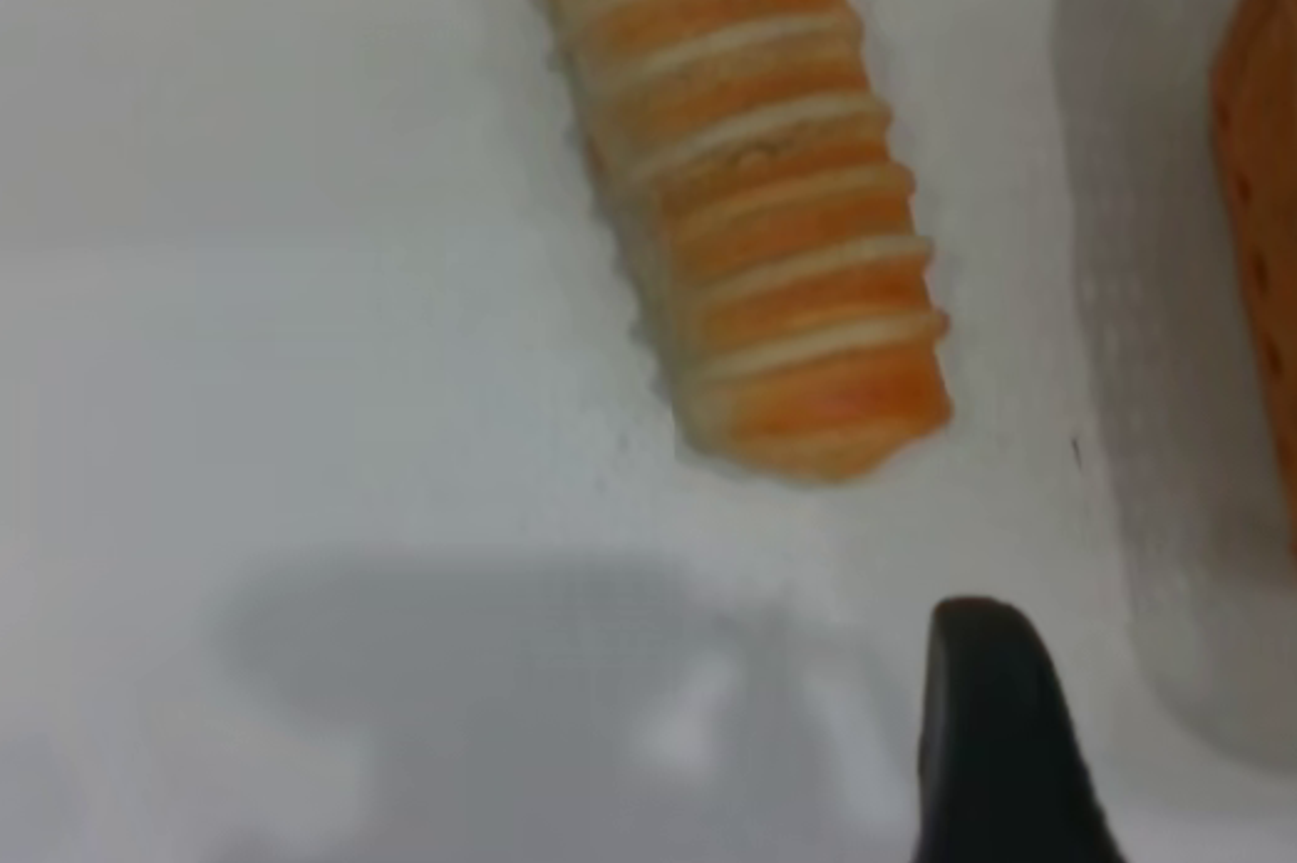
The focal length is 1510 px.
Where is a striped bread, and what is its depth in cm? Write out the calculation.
Position in the image: (735, 120)
Endpoints: (604, 196), (881, 102)
Size in pixels = √((881 − 604)² + (196 − 102)²) = 293 px
Actual size ≈ 6.3 cm
Depth = focal length × actual size ÷ size in pixels = 1510 × 6.3 ÷ 293 = 32.5 cm
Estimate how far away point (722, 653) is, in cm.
32.5
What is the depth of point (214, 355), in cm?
32.4
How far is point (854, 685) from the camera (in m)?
0.33
